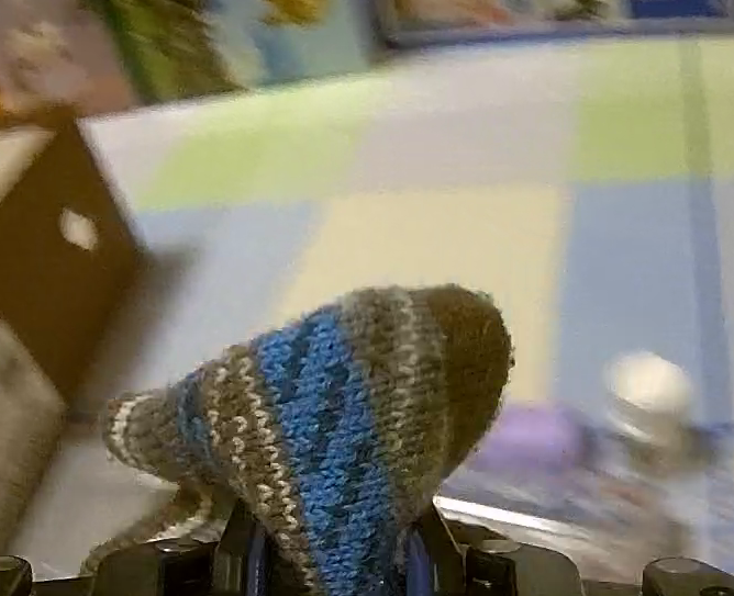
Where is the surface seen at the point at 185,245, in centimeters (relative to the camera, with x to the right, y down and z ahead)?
(-11.2, -3.3, 49.9)

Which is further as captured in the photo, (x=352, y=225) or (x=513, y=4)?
(x=513, y=4)

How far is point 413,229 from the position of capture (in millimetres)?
454

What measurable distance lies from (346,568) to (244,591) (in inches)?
0.52

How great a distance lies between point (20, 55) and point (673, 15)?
526 mm

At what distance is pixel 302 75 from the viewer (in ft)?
2.023

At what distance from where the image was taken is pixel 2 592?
78 millimetres

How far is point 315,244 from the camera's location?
46.7cm

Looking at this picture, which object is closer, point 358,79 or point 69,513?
point 69,513

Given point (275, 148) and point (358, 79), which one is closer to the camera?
point (275, 148)

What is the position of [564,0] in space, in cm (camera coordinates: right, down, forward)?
(14.4, -21.7, 56.0)

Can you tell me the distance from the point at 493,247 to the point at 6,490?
27.2 centimetres

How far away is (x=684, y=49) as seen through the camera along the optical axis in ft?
1.747

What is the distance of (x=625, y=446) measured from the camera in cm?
29.5

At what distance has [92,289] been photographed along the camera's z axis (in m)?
0.431

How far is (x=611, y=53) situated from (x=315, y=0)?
21.6 cm

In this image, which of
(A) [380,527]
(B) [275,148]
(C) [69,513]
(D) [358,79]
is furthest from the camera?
(D) [358,79]

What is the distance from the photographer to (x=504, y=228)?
43.7cm

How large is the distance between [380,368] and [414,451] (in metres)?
0.011

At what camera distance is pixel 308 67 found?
61.2 cm

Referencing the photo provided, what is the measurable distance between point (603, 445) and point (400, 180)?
229 mm

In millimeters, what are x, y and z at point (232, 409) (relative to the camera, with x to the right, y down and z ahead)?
(-17, 14, 100)

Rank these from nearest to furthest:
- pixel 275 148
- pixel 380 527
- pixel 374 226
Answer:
1. pixel 380 527
2. pixel 374 226
3. pixel 275 148
